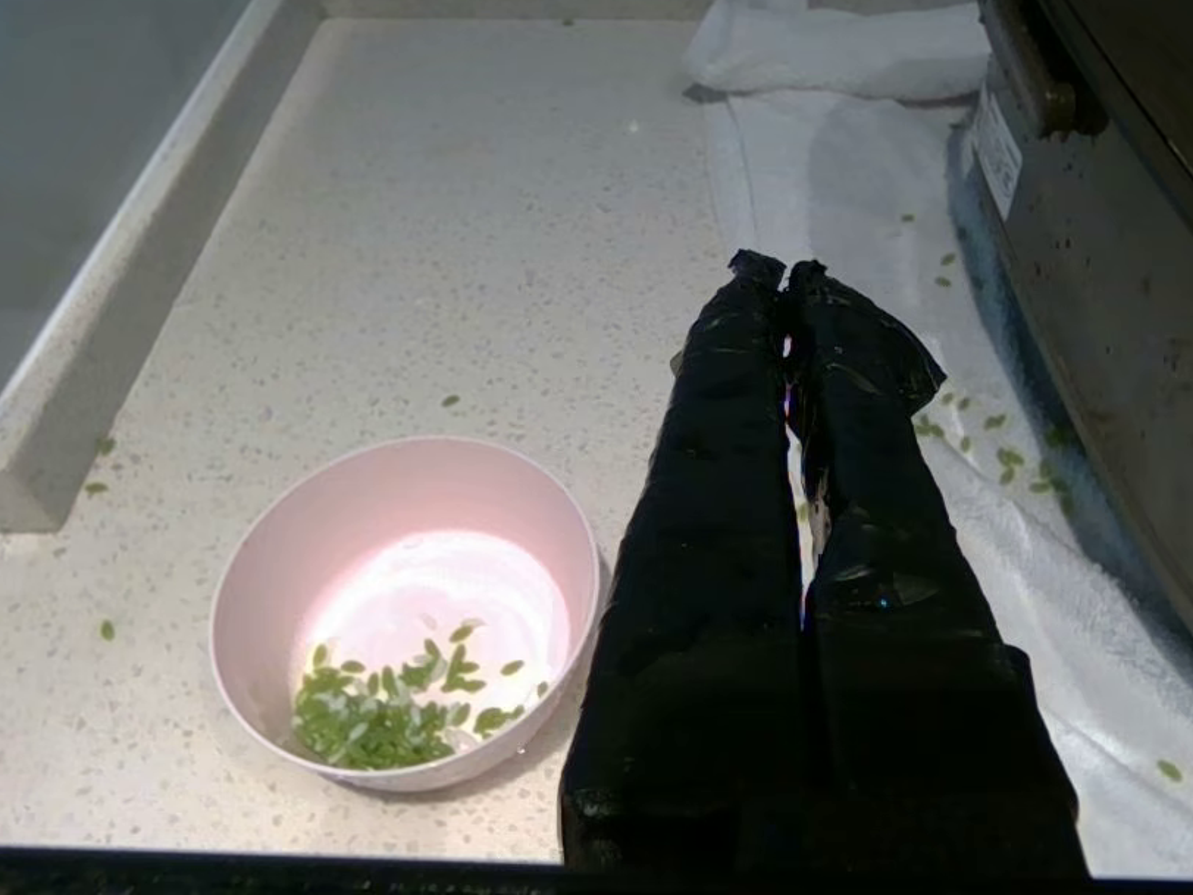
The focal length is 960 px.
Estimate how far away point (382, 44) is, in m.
0.605
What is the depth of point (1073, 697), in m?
0.317
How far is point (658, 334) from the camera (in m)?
0.433
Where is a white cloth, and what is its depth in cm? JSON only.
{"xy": [835, 162], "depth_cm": 51.7}
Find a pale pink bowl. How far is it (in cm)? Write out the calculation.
Location: (429, 537)
Opposite edges: (250, 530), (563, 687)
Size in pixels = √((563 - 250)² + (687 - 530)²) = 350 px
Real size ≈ 11.5 cm
Distance = focal length · real size / size in pixels = 960 · 11.5 / 350 = 31.5 cm
